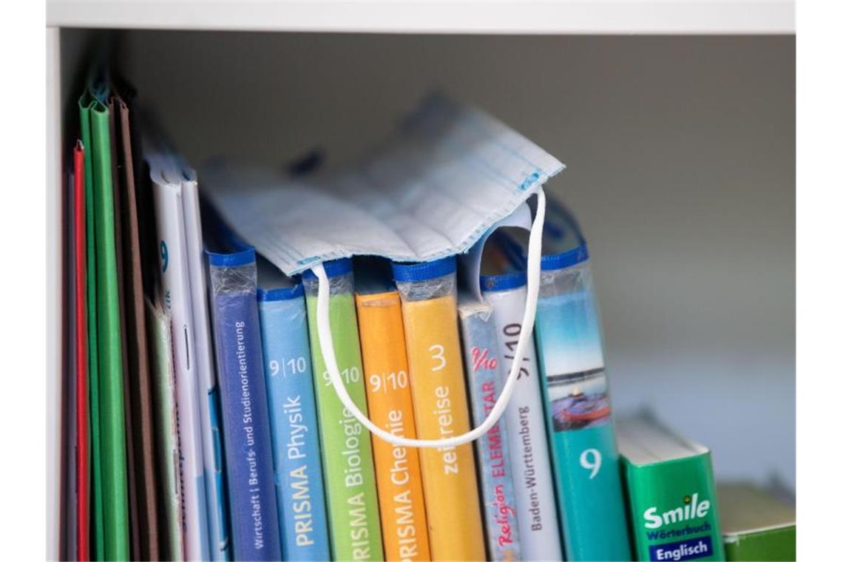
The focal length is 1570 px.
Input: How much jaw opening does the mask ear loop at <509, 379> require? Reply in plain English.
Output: From the image, the width of the mask ear loop at <509, 379> is estimated at 7.2 cm.
